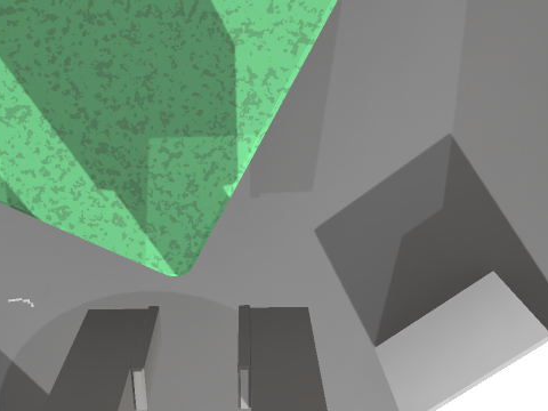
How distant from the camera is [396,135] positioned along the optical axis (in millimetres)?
135

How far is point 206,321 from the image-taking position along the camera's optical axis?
0.488 ft

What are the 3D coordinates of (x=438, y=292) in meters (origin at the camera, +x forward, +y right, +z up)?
(0.151, 0.042, -0.022)

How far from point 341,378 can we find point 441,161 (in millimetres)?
64

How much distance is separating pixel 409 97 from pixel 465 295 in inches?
2.07

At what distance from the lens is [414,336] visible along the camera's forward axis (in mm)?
148

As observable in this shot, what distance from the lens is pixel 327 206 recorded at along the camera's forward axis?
0.140 meters

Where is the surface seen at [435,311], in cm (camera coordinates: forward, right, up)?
(15.1, 4.1, -2.7)

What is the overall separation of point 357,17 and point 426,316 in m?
0.076

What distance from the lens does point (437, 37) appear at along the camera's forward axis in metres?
0.128

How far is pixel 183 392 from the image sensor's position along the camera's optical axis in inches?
6.15

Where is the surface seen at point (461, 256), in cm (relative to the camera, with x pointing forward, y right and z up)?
(14.7, 4.7, -1.3)

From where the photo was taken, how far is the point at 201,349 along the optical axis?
15.2 cm

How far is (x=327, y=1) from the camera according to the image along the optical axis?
0.091 metres

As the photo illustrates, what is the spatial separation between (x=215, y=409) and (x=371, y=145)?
82 mm

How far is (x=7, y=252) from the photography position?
13.8 cm

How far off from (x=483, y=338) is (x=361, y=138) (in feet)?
0.173
